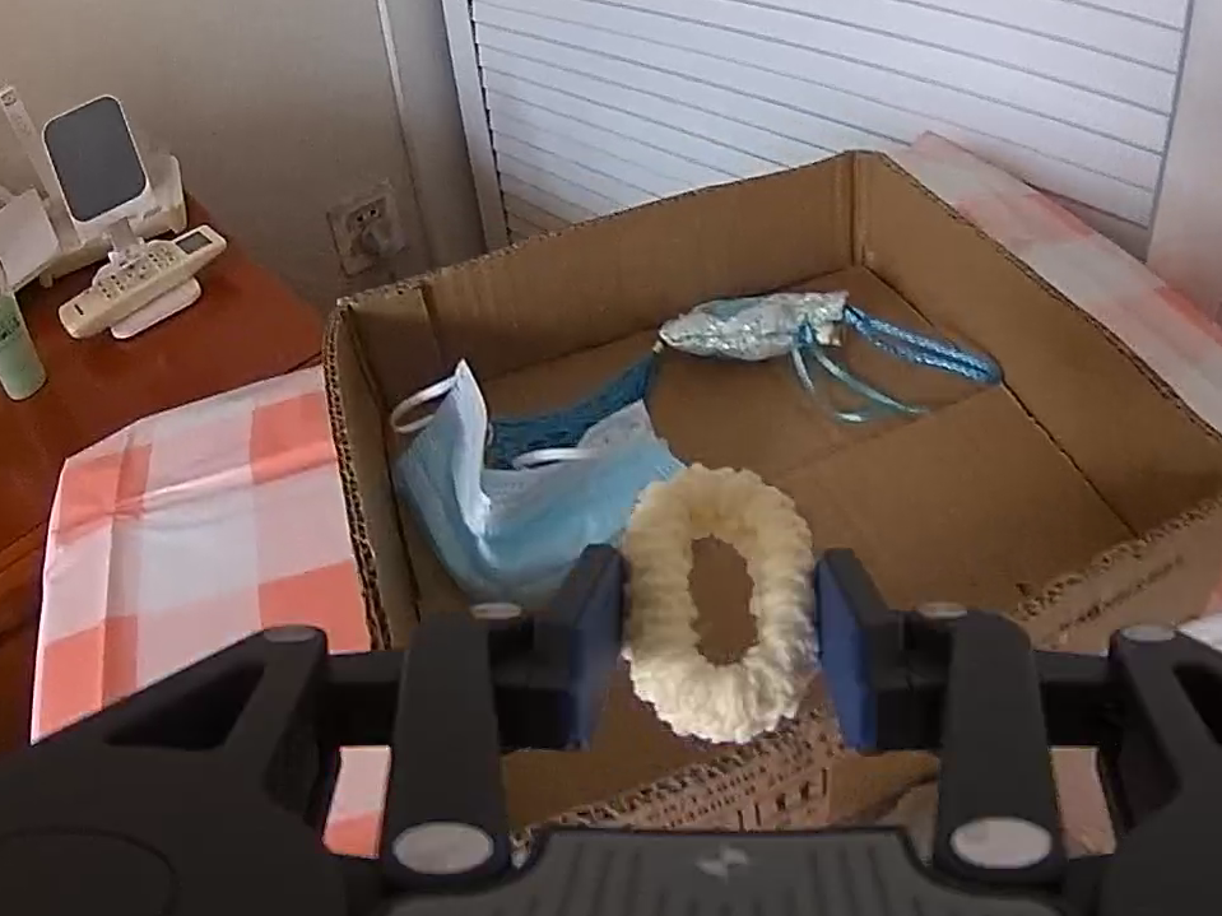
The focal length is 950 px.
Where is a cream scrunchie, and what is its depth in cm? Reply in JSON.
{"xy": [701, 698], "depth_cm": 12.7}
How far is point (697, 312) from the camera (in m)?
0.399
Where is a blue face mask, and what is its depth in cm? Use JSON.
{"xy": [510, 531], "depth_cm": 27.4}
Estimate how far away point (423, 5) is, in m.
0.968
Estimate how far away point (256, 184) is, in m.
0.918
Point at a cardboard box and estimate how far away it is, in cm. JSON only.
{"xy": [1068, 497], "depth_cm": 32.1}
